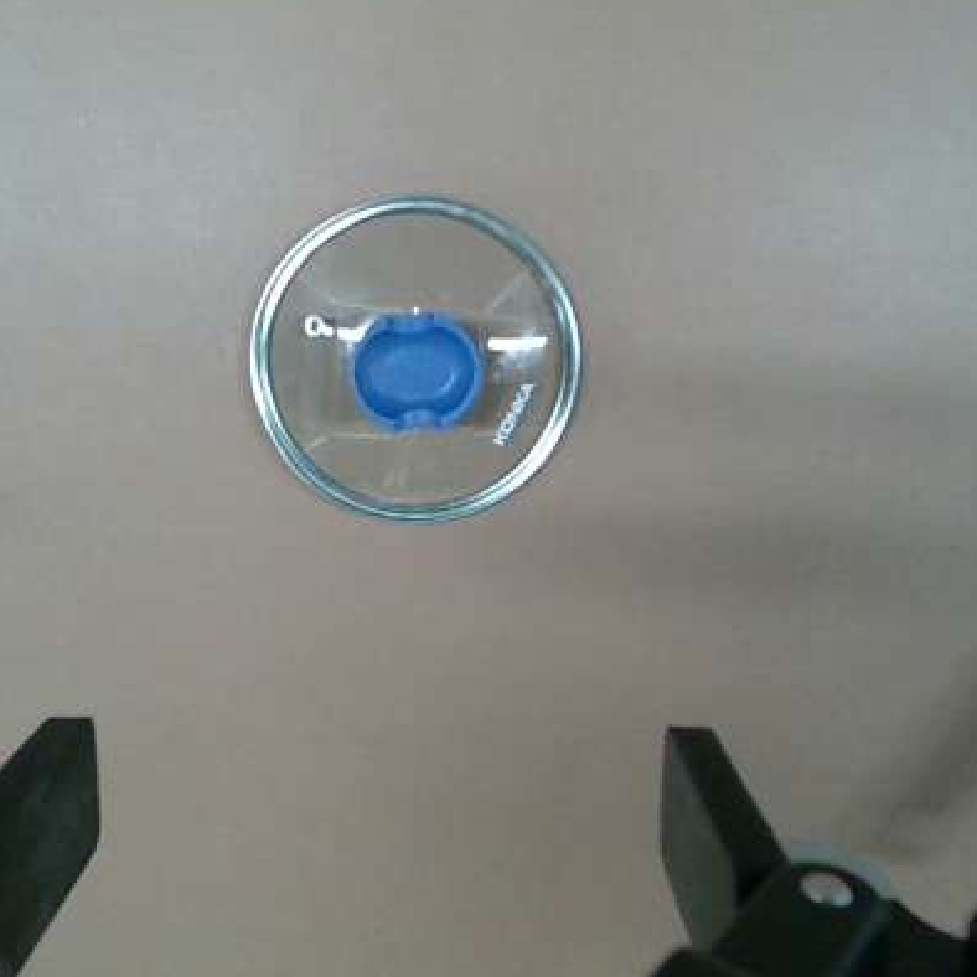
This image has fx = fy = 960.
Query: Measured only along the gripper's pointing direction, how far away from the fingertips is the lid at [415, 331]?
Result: 11.8 inches
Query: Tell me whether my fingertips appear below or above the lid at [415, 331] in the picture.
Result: below
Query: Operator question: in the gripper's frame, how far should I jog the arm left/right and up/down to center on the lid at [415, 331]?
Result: 0.1 inches to the left; 3.0 inches up
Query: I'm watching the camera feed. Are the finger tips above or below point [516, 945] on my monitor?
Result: above
